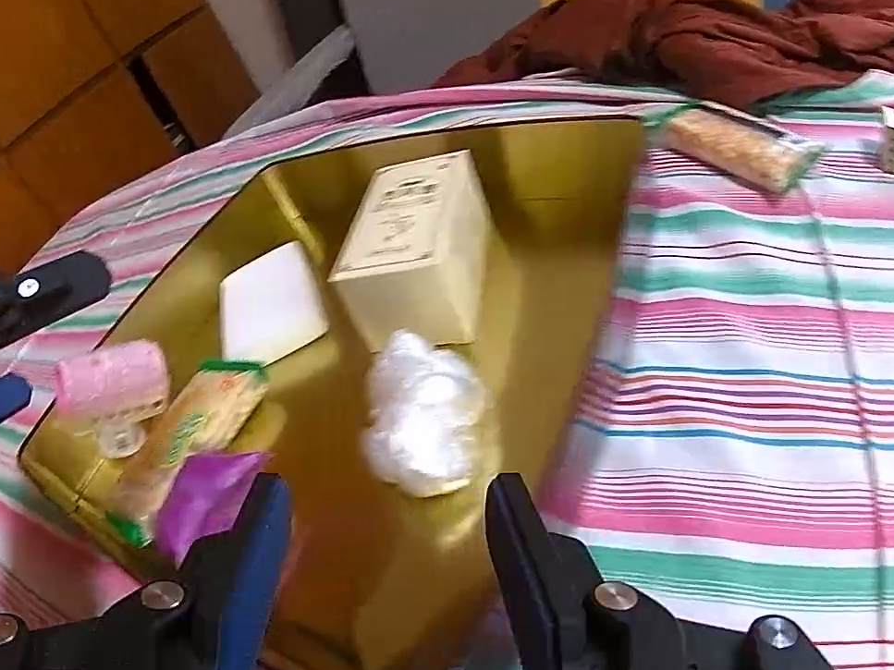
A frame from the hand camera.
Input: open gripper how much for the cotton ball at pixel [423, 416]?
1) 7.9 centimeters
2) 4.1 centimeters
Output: 2
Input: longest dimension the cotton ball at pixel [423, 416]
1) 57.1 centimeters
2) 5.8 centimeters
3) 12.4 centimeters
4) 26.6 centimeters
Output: 2
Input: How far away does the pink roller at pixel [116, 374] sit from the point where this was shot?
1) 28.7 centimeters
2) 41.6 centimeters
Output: 1
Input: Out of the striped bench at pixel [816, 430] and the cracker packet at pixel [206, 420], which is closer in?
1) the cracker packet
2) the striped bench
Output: 2
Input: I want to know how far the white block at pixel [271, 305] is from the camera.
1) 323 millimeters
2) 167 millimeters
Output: 1
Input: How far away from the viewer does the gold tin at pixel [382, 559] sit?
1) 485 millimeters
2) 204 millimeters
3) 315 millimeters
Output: 2
